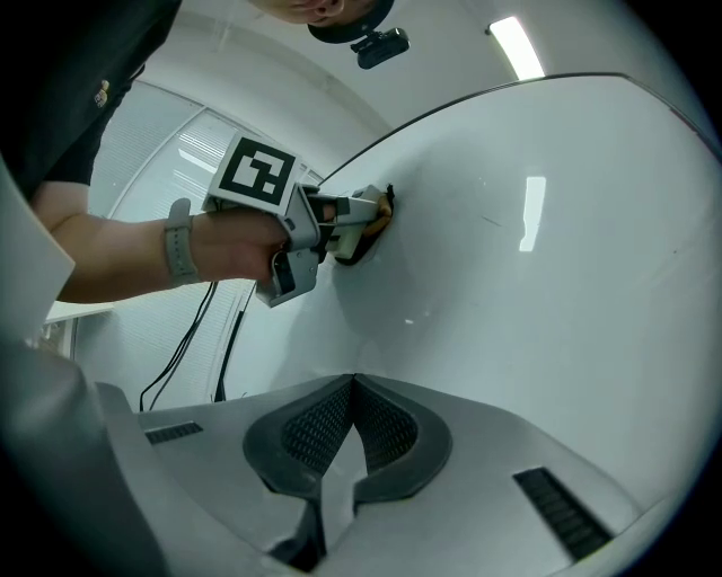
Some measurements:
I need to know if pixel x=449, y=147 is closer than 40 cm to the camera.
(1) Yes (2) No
1
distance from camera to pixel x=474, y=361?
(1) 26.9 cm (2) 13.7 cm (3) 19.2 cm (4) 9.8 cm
4
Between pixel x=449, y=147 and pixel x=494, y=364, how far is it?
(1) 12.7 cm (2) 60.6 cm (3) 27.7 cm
3
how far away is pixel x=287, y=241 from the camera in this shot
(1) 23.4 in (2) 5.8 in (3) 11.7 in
2
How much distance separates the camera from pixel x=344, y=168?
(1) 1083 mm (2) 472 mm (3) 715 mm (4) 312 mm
2
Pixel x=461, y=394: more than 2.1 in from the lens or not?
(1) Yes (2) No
1
